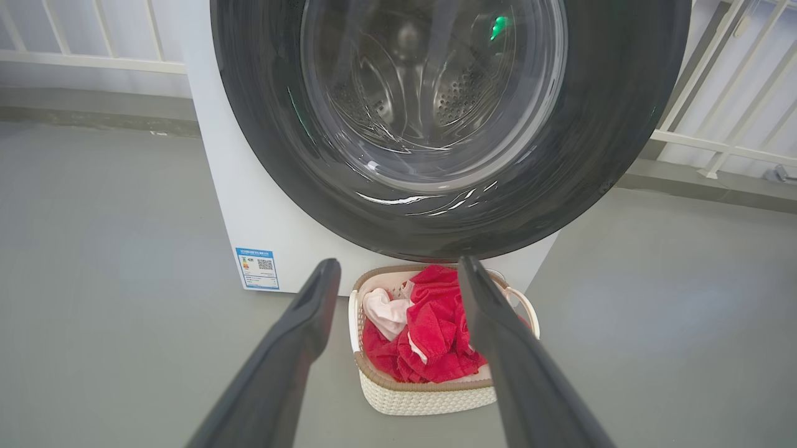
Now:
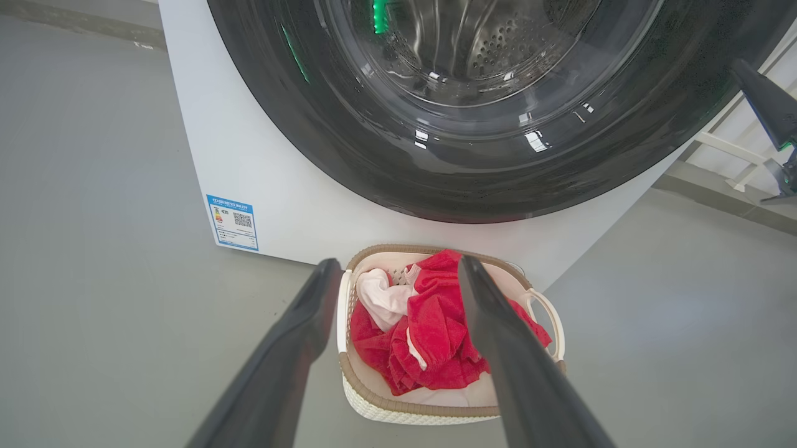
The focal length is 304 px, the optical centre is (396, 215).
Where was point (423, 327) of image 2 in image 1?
[420, 328]
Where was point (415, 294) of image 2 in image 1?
[411, 304]
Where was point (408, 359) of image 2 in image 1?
[412, 357]
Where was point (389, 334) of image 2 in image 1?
[395, 341]
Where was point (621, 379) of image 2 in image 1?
[611, 360]
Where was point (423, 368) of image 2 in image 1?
[425, 362]
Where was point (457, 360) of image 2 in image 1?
[453, 354]
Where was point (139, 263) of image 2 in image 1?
[183, 312]
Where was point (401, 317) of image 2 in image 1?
[404, 326]
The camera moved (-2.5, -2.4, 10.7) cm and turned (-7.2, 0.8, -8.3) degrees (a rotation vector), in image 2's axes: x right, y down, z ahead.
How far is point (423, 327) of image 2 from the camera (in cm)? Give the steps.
In image 1: (420, 328)
Lens distortion: small
Corrected for the turn = (420, 328) rotated by (7.2, -0.8, 8.3) degrees = (402, 288)
Parallax in y = 288 - 327 = -39 px
Pixels from centre = 288 - 215 = 73 px
Depth = (focal length * move down - pixels from centre * move ahead) / parallax = (304 * (-2.4) - 73 * 10.7) / (-39) = (-729.6 - 781.1) / (-39) = -1510.7 / (-39) = 38.7 cm
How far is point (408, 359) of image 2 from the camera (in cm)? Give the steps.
In image 1: (412, 357)
Lens distortion: small
Corrected for the turn = (412, 357) rotated by (7.2, -0.8, 8.3) degrees = (390, 313)
Parallax in y = 313 - 359 = -46 px
Pixels from centre = 313 - 215 = 98 px
Depth = (focal length * move down - pixels from centre * move ahead) / parallax = (304 * (-2.4) - 98 * 10.7) / (-46) = (-729.6 - 1048.6) / (-46) = -1778.2 / (-46) = 38.7 cm
